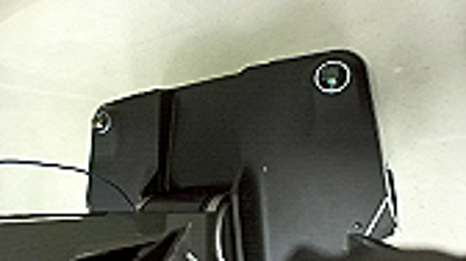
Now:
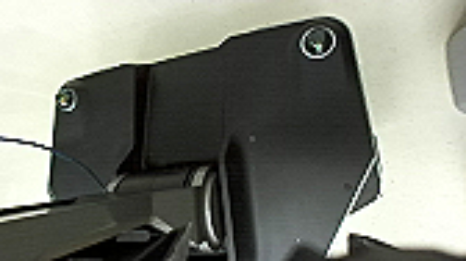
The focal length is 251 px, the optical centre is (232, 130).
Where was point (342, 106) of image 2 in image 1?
[356, 143]
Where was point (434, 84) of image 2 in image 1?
out of view
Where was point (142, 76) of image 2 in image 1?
[167, 101]
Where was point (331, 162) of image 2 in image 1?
[343, 199]
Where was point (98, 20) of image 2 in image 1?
[132, 39]
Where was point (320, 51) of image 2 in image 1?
[333, 87]
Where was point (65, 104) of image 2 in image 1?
[99, 126]
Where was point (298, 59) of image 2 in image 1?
[312, 93]
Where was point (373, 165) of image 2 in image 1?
[386, 205]
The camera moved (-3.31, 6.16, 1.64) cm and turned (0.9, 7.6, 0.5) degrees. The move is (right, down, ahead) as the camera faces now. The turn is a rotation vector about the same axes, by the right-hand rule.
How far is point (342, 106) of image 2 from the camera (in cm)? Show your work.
Match in image 1: (356, 143)
Lens distortion: small
Without the rotation = (356, 143) rotated by (-0.9, -7.6, -0.5) degrees = (317, 145)
Parallax in y = 145 - 106 = 39 px
Pixels from centre = 145 - 130 = 15 px
Depth = (focal length * move down - pixels from centre * move ahead) / parallax = (251 * 6.16 - 15 * 1.64) / 39 = (1546.16 - 24.6) / 39 = 1521.56 / 39 = 39.0 cm
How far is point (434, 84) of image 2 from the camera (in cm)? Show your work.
Match in image 1: out of view, so can't triangulate
Estimated depth ~ 60.1 cm
